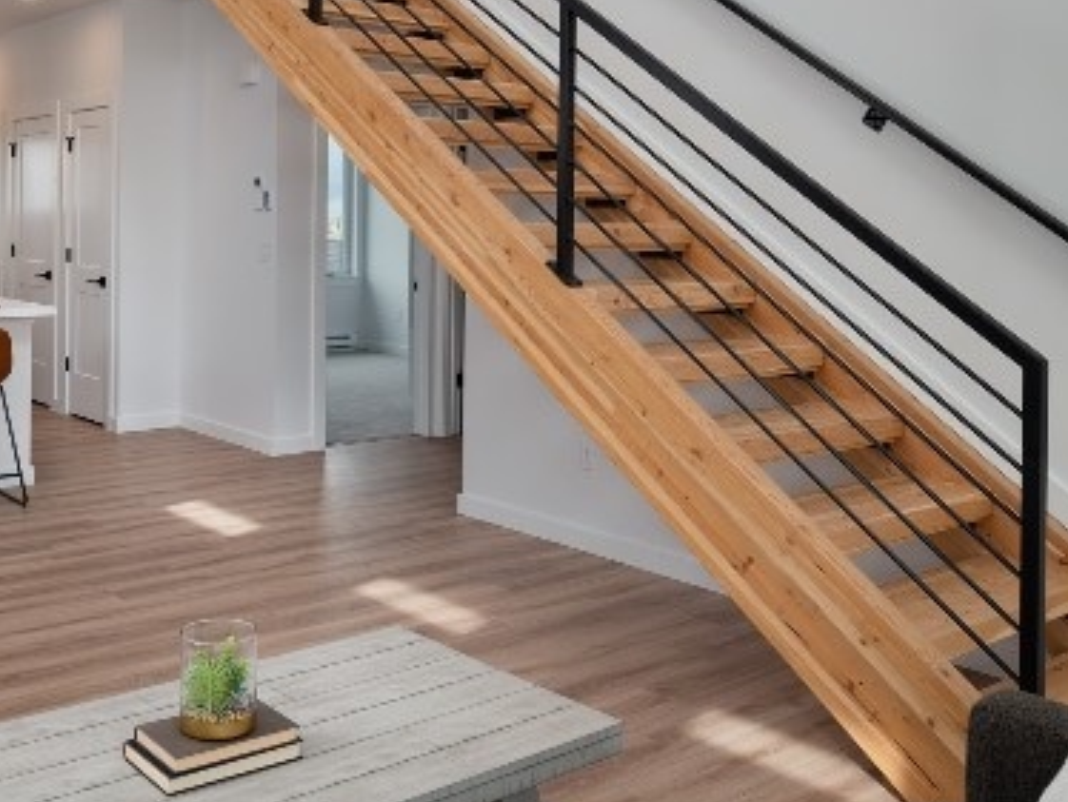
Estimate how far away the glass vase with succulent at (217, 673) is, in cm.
198.9
